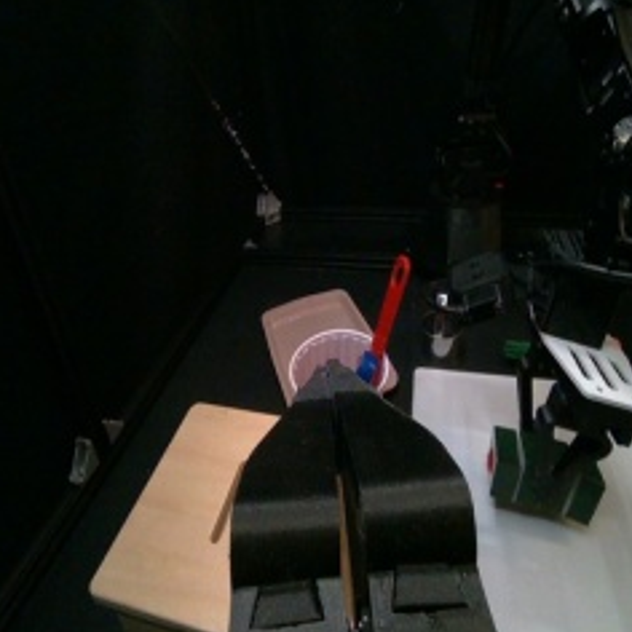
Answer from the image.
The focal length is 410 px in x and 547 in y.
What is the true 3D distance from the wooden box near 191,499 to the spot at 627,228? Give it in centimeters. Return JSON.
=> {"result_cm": 31.7}
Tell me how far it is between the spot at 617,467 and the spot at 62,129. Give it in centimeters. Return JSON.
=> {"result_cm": 57.2}
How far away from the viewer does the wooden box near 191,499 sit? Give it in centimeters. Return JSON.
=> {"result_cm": 28.8}
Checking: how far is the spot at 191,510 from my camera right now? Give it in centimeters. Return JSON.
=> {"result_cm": 28.2}
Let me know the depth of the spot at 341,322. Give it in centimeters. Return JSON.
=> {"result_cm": 58.7}
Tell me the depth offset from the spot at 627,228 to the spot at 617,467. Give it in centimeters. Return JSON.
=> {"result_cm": 11.8}
